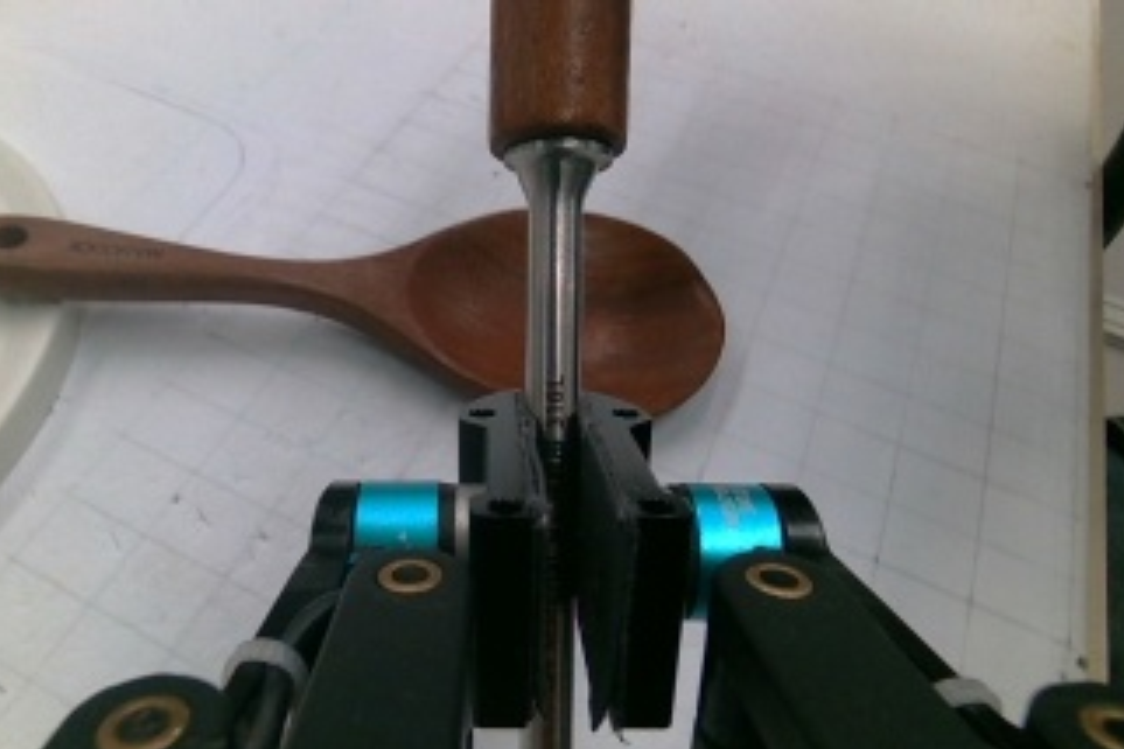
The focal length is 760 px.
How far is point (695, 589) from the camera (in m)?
0.080
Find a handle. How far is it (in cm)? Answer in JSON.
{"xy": [558, 96], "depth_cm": 10.4}
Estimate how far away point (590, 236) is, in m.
0.231
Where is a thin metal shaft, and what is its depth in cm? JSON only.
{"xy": [558, 166], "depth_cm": 10.8}
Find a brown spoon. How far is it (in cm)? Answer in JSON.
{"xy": [428, 295], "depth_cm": 21.0}
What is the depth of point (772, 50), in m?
0.322
